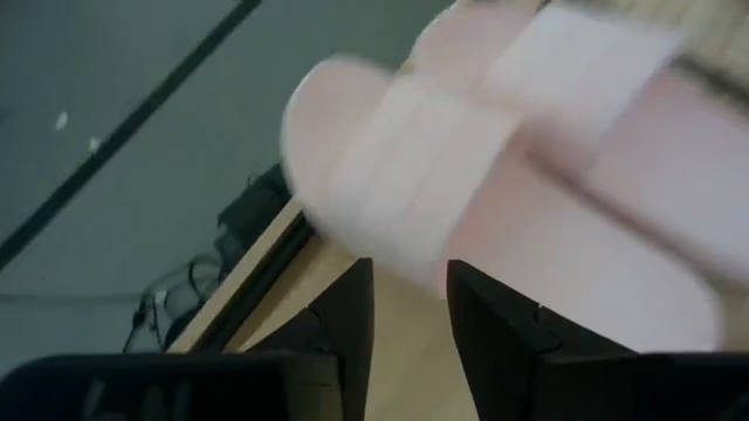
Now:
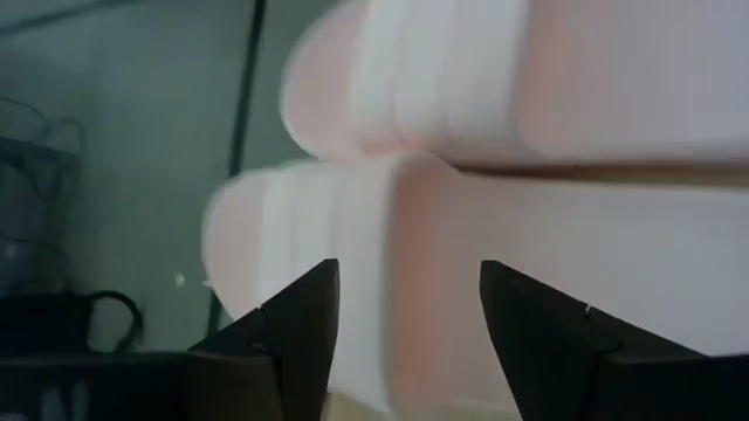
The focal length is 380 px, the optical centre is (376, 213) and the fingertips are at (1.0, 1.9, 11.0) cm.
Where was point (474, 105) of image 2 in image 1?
[582, 123]
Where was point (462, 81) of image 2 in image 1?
[583, 105]
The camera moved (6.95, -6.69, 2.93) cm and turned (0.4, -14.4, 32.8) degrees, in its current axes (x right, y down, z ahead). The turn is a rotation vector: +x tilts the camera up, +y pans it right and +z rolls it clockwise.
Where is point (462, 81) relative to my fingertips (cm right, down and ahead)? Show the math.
Same point in image 1: (583, 105)
Lens distortion: small
With the camera's turn undone = (583, 105) rotated by (-0.4, 14.4, -32.8) degrees = (608, -49)
Disparity in x = 608 - 462 = 146 px
Pixels from centre = 608 - 376 = 232 px
Depth = (focal length * move right - pixels from centre * move ahead) / disparity = (380 * 6.95 - 232 * 2.93) / 146 = (2641 - 679.76) / 146 = 1961.24 / 146 = 13.4 cm
Right of the camera = (x - centre x) * depth / focal length = (462 - 376) * 13.4 / 380 = 3.0 cm
Down from the camera = (y - centre y) * depth / focal length = (81 - 213) * 13.4 / 380 = -4.7 cm
From the fingertips = (right, down, depth) - fingertips = (3.0, -4.7, 13.4) - (1.0, 1.9, 11.0) = (2.0, -6.6, 2.4) cm
If I closed now, would that point be between the fingertips? no
